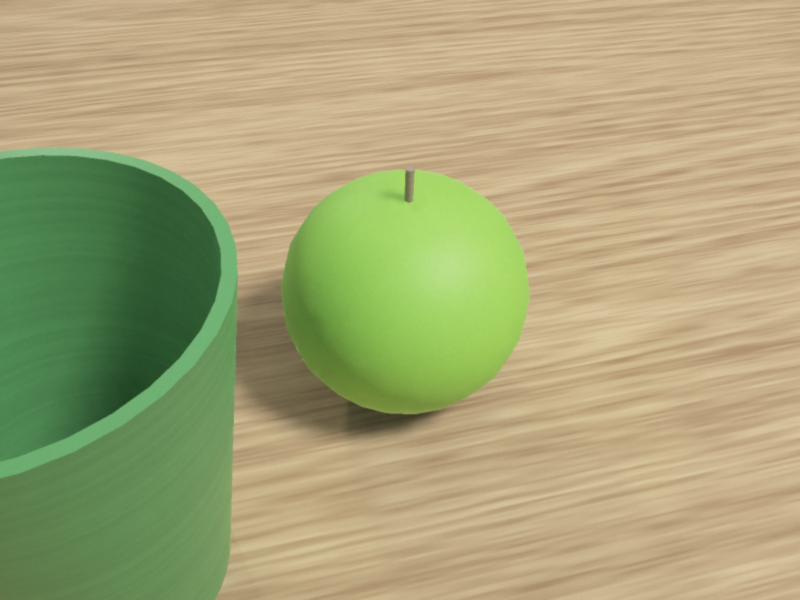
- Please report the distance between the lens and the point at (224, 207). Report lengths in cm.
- About 32.5cm
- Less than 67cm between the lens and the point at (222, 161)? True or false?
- True
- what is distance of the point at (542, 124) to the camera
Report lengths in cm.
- About 37.6cm
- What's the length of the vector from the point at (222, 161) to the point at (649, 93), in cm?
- About 21.0cm
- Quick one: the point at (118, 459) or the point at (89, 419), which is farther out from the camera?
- The point at (89, 419)
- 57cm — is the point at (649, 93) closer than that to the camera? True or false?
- True
